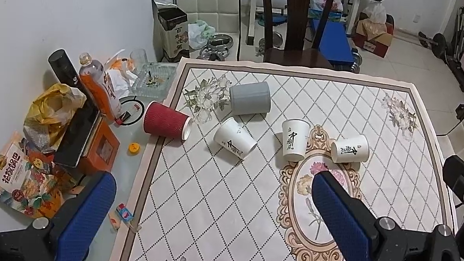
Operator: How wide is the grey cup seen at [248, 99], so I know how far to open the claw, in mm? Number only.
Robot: 105
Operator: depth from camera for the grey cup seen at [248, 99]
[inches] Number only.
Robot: 24.4
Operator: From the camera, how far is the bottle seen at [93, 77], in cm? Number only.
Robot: 56.0
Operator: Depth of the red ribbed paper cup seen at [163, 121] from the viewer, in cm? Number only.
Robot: 59.4
